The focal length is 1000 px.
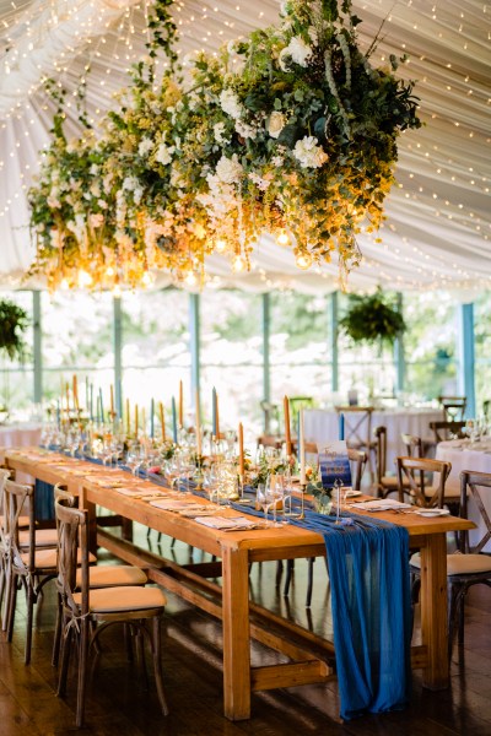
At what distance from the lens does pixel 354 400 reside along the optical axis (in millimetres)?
11867

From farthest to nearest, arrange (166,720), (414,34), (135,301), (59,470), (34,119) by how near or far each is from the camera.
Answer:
(135,301)
(34,119)
(59,470)
(414,34)
(166,720)

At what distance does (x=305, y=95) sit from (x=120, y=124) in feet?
7.43

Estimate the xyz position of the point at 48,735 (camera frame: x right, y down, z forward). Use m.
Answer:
(-0.85, 1.58, 4.29)

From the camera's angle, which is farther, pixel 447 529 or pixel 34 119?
pixel 34 119

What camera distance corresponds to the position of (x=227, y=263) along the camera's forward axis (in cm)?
1284

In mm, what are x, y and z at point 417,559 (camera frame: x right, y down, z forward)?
(908, 1012, 5262)

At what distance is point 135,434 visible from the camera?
24.1ft

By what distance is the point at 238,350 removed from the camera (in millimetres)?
14344

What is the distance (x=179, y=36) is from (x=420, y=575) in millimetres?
4247

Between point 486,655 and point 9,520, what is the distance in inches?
107

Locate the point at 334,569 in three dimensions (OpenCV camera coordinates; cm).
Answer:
(39, 88, 434)

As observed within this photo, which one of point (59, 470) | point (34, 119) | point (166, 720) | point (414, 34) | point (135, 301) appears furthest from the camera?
point (135, 301)

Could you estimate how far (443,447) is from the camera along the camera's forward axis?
836 centimetres

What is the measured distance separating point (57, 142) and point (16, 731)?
477 centimetres

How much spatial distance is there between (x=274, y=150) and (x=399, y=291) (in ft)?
33.0

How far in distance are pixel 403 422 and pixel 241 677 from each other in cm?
781

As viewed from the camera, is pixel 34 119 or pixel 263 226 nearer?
pixel 263 226

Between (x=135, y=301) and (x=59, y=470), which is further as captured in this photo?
(x=135, y=301)

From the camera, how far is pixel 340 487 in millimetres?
4848

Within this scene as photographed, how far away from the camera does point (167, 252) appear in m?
7.07

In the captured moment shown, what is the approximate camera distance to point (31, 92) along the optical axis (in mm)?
7836

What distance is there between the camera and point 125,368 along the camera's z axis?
13680 millimetres
